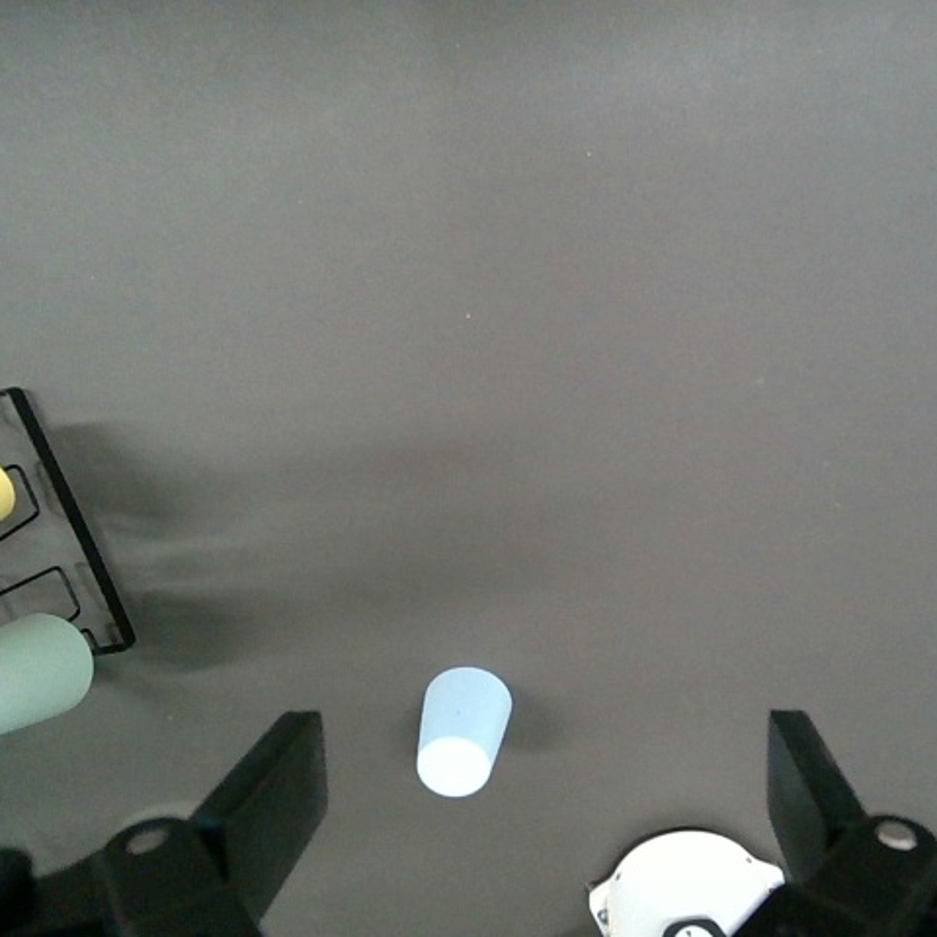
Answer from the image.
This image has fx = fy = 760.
Let me know whether the blue cup exceeds 16cm in width.
Options: Yes | No
Answer:
No
What would the blue cup measure tip to tip?
Options: 10.7cm | 6.2cm
Answer:
10.7cm
What is the depth value of the blue cup?
Options: 17.3cm | 57.9cm | 31.7cm
Answer:
57.9cm
What is the direct line distance between the blue cup at (463, 733) and the holder at (38, 516)?
Options: 26.0cm | 38.2cm
Answer:
38.2cm
